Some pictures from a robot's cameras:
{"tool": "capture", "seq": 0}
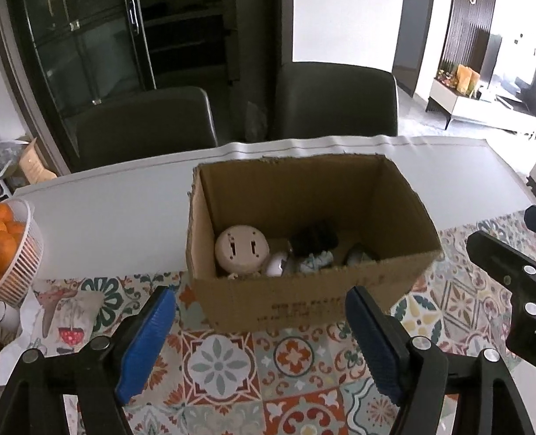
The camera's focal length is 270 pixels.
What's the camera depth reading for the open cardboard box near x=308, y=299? Maybe 24.3 centimetres.
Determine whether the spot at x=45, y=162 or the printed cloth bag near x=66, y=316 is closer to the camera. Closer: the printed cloth bag near x=66, y=316
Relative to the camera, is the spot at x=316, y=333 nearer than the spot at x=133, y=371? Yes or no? no
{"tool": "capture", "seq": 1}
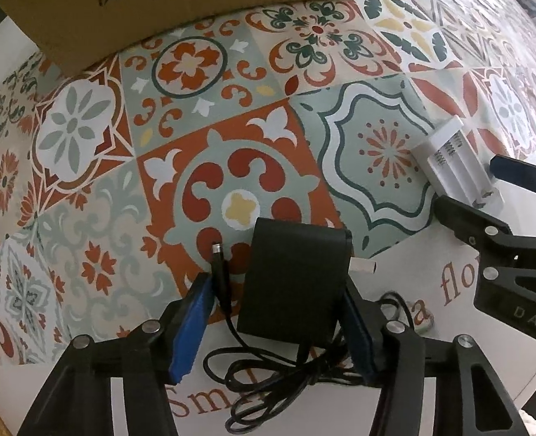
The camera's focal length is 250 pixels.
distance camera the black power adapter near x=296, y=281 That's 10.0 centimetres.
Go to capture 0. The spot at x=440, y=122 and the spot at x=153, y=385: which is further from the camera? The spot at x=440, y=122 is more distant.
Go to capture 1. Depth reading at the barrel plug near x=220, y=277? Depth: 11.8 centimetres.
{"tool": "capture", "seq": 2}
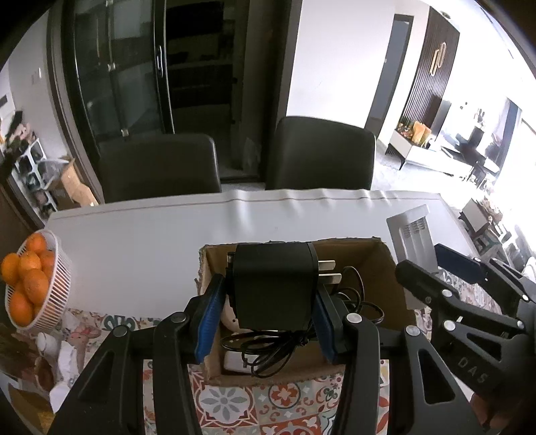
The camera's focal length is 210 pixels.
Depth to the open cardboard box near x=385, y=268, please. Close to 24.1 centimetres.
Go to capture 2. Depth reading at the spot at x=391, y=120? Maybe 208.7 centimetres.
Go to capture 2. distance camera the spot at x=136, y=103 About 95.9 centimetres.
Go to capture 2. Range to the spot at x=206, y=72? Approximately 215.5 centimetres.
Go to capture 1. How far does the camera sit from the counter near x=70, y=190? 12.6 centimetres or so.
